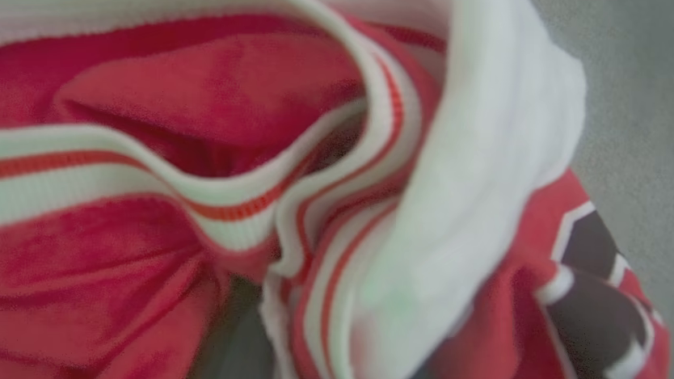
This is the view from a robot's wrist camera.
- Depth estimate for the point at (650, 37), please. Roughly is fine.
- 20 cm
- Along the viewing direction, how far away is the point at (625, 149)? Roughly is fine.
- 18 cm
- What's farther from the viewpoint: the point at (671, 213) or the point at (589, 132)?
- the point at (671, 213)
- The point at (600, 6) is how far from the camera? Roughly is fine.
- 18 cm
